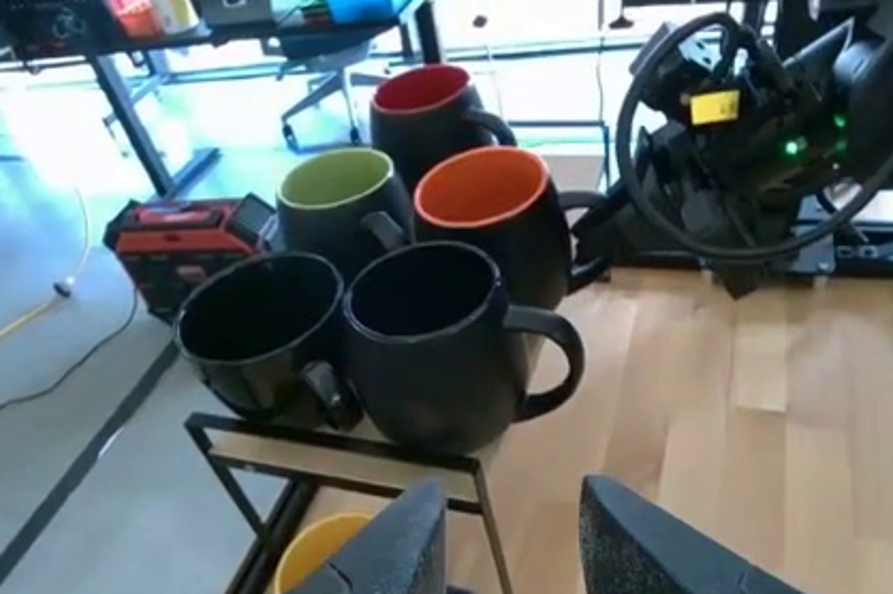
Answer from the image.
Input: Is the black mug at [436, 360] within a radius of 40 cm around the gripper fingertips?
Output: yes
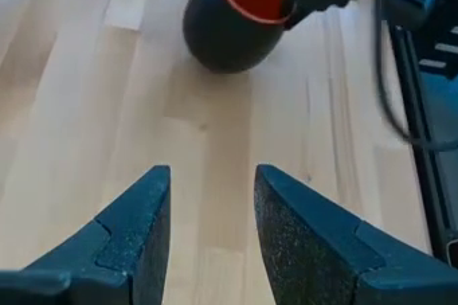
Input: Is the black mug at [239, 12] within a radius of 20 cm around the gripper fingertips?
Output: no
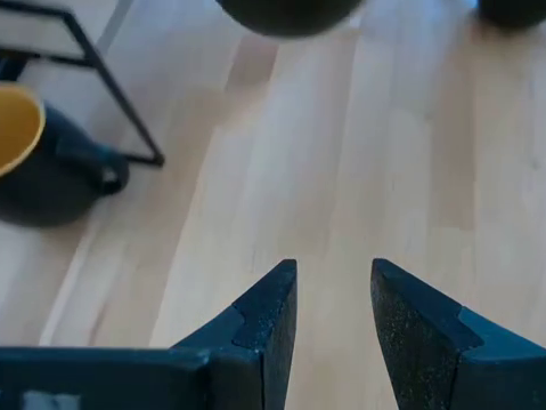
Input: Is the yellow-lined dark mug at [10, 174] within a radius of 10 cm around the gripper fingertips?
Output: no
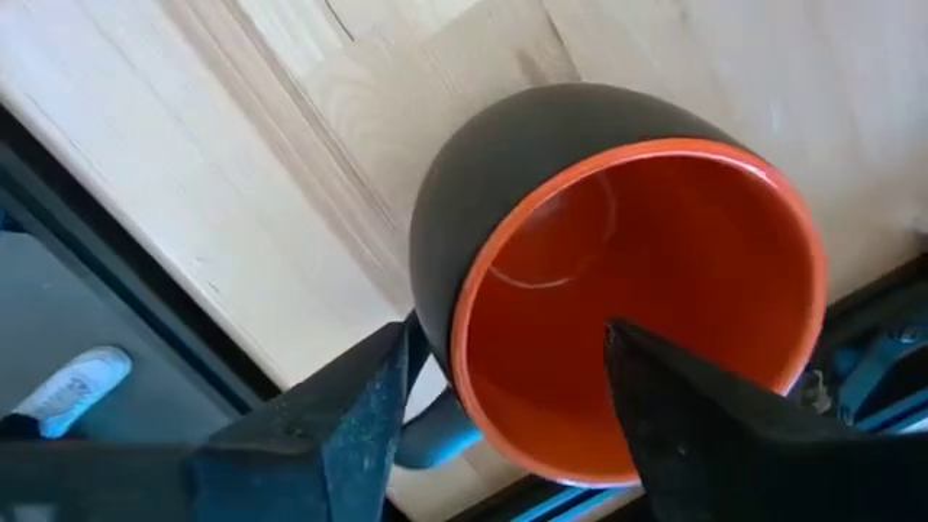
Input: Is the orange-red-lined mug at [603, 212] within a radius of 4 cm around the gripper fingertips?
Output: no
